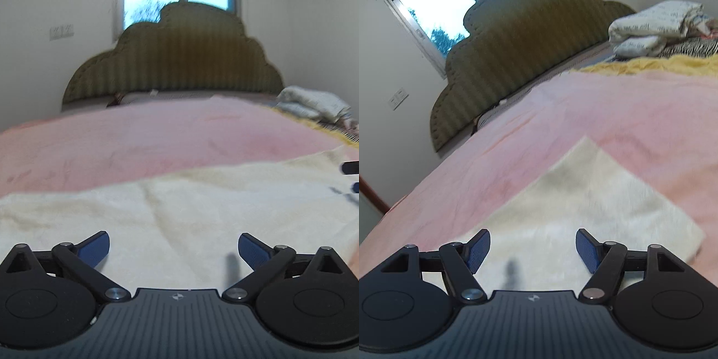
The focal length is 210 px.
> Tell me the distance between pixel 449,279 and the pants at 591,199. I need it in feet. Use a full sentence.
A string stretched from pixel 449,279 to the pants at 591,199 would measure 0.5ft.
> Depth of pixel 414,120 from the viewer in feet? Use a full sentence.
By my estimate, pixel 414,120 is 4.3ft from the camera.
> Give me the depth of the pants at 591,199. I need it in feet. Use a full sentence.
The distance between the lens and the pants at 591,199 is 0.6ft.
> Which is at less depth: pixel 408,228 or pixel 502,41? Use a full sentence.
Of pixel 408,228 and pixel 502,41, the one in front from the camera's view is pixel 408,228.
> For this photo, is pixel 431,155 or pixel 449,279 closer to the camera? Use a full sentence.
Of pixel 431,155 and pixel 449,279, the camera is closer to pixel 449,279.
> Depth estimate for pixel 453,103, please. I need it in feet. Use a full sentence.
Pixel 453,103 lies at roughly 4.3ft from the camera.
